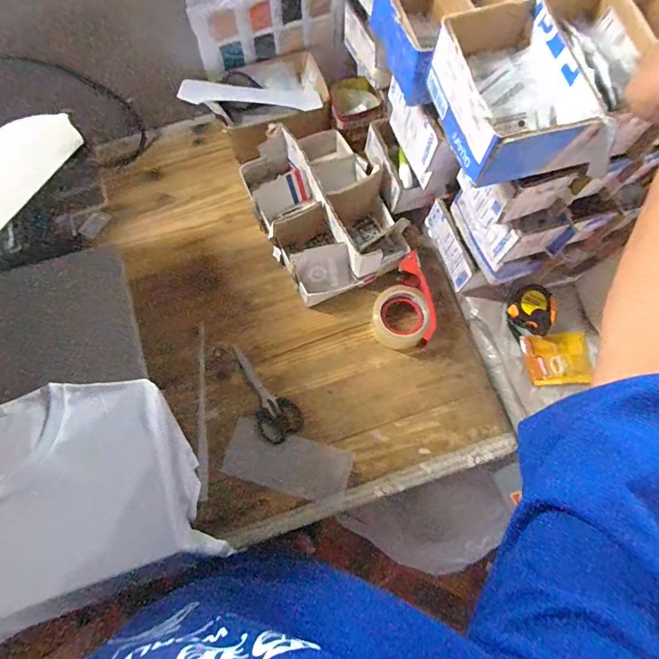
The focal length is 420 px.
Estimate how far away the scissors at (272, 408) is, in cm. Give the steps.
Edge pixels: (232, 349), (304, 422)
True span parallel to the image plane ≈ 17.0 cm
Span in pixels = √((304 − 232)² + (422 − 349)²) = 103 px
Depth = focal length × true span / span in pixels = 420 × 17.0 / 103 = 69.3 cm
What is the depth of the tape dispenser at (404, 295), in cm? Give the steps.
Edge pixels: (409, 251), (409, 350)
True span parallel to the image plane ≈ 16.9 cm
Span in pixels = 350 − 251 = 99 px
Depth = focal length × true span / span in pixels = 420 × 16.9 / 99 = 71.7 cm
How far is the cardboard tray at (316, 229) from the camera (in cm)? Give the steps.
Edge pixels: (279, 123), (364, 285)
True span parallel to the image plane ≈ 33.0 cm
Span in pixels = √((364 − 279)² + (285 − 123)²) = 183 px
Depth = focal length × true span / span in pixels = 420 × 33.0 / 183 = 75.7 cm
